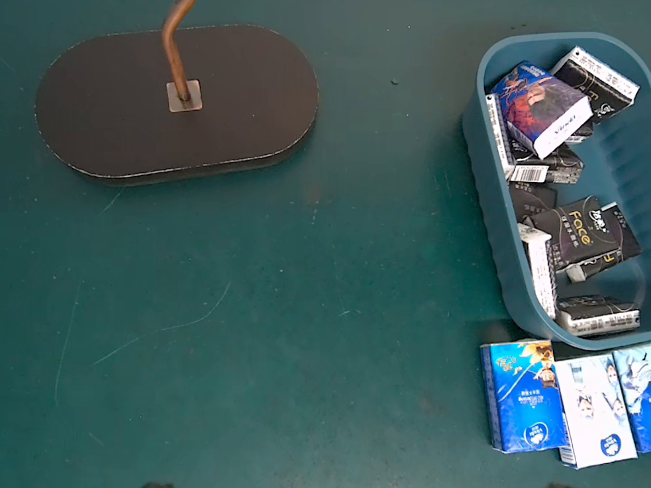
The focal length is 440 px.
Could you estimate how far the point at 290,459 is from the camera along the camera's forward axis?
319mm

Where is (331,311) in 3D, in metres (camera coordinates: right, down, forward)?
(0.006, 0.050, 0.349)

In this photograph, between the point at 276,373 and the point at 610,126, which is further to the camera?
the point at 610,126

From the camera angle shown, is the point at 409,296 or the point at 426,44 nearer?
the point at 409,296

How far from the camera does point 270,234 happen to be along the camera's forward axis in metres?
0.362

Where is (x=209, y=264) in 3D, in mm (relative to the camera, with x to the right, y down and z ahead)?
(-87, 16, 353)

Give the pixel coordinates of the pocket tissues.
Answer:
(583, 234)

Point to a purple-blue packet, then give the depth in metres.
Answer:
(542, 108), 0.327 metres

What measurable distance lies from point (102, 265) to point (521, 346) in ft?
1.053

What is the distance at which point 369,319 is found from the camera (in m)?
0.349

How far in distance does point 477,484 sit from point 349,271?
0.181 meters

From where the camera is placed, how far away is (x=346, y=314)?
350 millimetres

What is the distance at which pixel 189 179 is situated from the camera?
368 mm

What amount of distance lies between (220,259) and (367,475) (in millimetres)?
189

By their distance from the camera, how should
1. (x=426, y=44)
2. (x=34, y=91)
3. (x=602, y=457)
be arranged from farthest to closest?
(x=426, y=44), (x=34, y=91), (x=602, y=457)

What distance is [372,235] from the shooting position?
368 mm

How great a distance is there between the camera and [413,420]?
1.088ft

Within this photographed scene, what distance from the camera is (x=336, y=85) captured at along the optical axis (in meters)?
0.402

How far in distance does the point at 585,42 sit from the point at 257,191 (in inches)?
11.53
